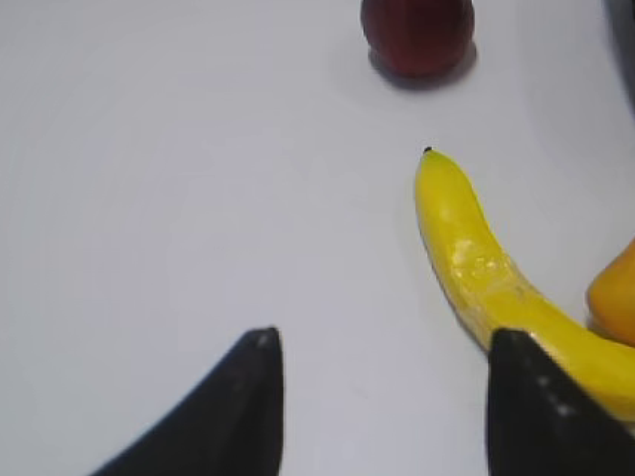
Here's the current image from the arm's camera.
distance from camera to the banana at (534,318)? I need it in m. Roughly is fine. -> 0.35 m from the camera.
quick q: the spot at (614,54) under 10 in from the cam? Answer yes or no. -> No
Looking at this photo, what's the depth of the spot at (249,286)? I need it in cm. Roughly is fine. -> The camera is 41 cm from the spot at (249,286).
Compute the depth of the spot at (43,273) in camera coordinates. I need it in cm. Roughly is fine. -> Approximately 43 cm.
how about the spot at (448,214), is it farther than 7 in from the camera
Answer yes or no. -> Yes
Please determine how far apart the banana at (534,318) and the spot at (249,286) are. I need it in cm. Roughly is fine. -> ~16 cm
